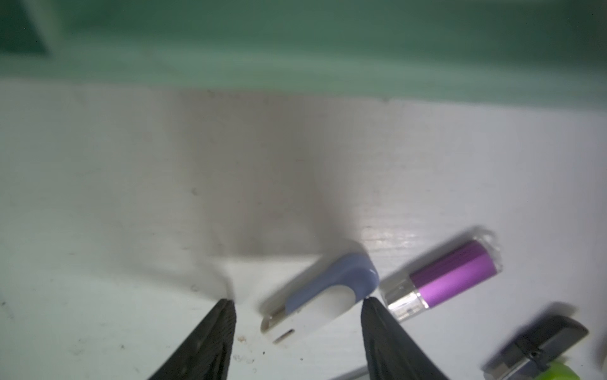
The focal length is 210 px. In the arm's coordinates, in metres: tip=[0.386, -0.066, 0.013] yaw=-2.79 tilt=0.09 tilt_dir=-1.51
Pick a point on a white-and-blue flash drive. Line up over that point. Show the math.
White-and-blue flash drive: pixel (321, 302)
Going straight down, the gripper lands at: (301, 307)
Error right in the image ≈ 0.009 m
Error up in the image ≈ 0.006 m
Image right, in the arm's axes = (cos(yaw), sin(yaw)) = (cos(-2.79), sin(-2.79)) = (-0.939, -0.344)
Image up, in the arm's axes = (-sin(yaw), cos(yaw)) = (0.344, -0.939)
Move = error right × image right + error up × image up = 0.009 × (-0.939, -0.344) + 0.006 × (0.344, -0.939) = (-0.006, -0.009) m
Target = tip + move = (0.386, -0.066) + (-0.006, -0.009) = (0.380, -0.075) m
Distance to move = √((-0.006)² + (-0.009)²) = 0.011 m
Lined up already (within 0.02 m)? 0.011 < 0.02, so yes
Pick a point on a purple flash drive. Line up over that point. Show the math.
Purple flash drive: pixel (455, 273)
Going straight down, the gripper lands at: (301, 307)
Error right in the image ≈ 0.064 m
Error up in the image ≈ 0.019 m
Image right, in the arm's axes = (cos(yaw), sin(yaw)) = (cos(-2.79), sin(-2.79)) = (-0.939, -0.344)
Image up, in the arm's axes = (-sin(yaw), cos(yaw)) = (0.344, -0.939)
Move = error right × image right + error up × image up = 0.064 × (-0.939, -0.344) + 0.019 × (0.344, -0.939) = (-0.054, -0.040) m
Target = tip + move = (0.386, -0.066) + (-0.054, -0.040) = (0.332, -0.106) m
Distance to move = √((-0.054)² + (-0.040)²) = 0.067 m
Lined up already (within 0.02 m)? 0.067 ≥ 0.02, so no
